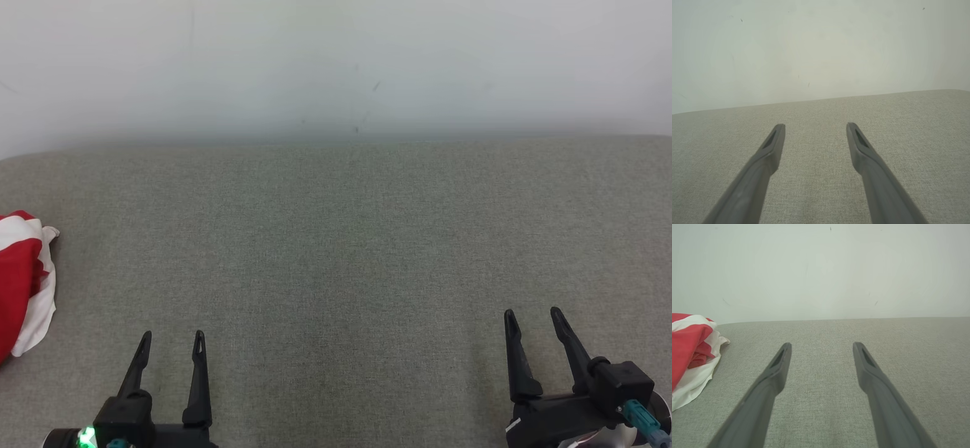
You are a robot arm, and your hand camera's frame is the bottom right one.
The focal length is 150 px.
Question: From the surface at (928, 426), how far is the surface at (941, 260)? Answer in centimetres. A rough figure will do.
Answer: 63 cm

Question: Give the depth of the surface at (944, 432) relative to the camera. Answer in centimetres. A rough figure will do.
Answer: Looks like 17 cm.

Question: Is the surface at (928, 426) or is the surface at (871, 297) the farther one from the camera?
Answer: Farther: the surface at (871, 297)

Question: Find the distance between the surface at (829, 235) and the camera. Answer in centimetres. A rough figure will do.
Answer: Its depth is about 52 cm.

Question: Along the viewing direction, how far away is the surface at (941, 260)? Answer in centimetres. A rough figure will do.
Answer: I'd estimate 56 cm.

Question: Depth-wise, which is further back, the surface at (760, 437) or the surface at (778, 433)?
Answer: The surface at (778, 433) is deeper.

